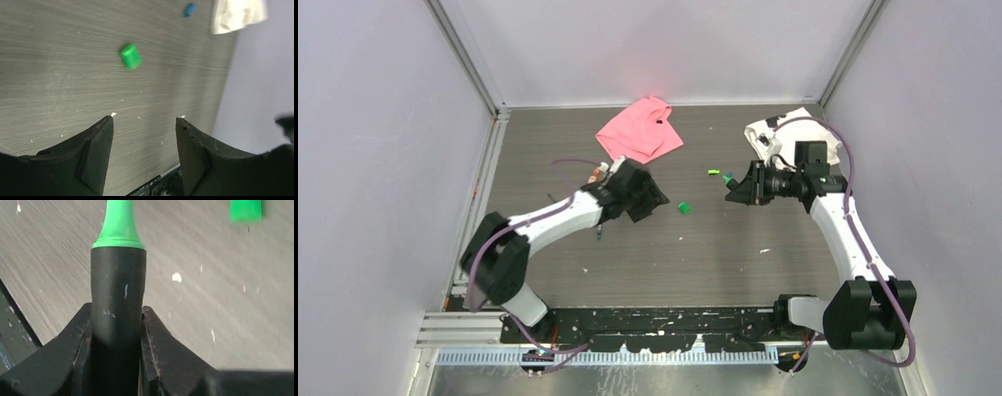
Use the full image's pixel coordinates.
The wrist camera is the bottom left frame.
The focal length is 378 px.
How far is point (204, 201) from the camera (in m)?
0.355
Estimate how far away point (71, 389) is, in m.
0.085
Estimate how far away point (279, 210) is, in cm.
31.1
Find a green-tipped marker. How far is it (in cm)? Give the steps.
Position in the image: (116, 267)
Edges: (91, 318), (140, 318)
Size in pixels = 140 − 91 = 49 px
Actual size ≈ 1.4 cm
Distance from the camera = focal length × actual size / size in pixels = 378 × 1.4 / 49 = 10.8 cm
